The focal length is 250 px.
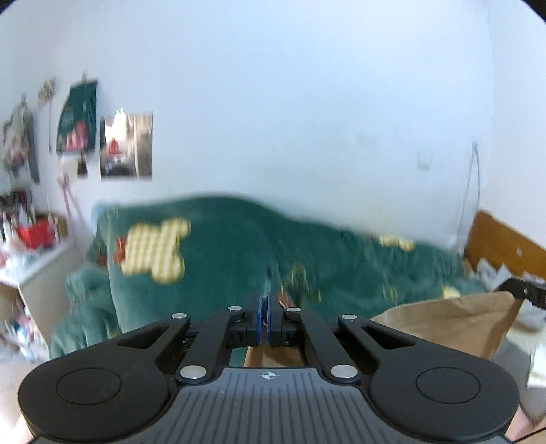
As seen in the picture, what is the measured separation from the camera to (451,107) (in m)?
0.874

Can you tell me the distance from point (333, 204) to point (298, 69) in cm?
59.9

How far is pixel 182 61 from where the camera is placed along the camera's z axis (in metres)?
0.836

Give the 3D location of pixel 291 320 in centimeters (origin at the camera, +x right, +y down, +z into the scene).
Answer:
(0.7, 3.5, 10.2)

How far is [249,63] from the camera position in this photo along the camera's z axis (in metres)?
0.848

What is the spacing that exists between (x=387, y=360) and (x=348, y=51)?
44.29 inches

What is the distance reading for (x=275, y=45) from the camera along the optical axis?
81.4 cm

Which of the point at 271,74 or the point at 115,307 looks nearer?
the point at 115,307

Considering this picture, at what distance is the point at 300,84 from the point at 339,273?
73.2 cm

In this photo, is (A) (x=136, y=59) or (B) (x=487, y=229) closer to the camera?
(A) (x=136, y=59)

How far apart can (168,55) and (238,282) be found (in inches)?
38.29

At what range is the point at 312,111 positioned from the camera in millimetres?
932

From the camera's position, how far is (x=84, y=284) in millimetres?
803

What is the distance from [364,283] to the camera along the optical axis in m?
0.759

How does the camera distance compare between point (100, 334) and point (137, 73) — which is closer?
point (100, 334)

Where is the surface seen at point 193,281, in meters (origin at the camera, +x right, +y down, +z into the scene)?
(-0.202, 0.110, 0.612)

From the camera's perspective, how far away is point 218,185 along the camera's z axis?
41.95 inches

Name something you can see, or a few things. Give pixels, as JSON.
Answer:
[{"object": "cluttered shelf", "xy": [30, 245]}, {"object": "tan T-shirt", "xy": [451, 324]}]
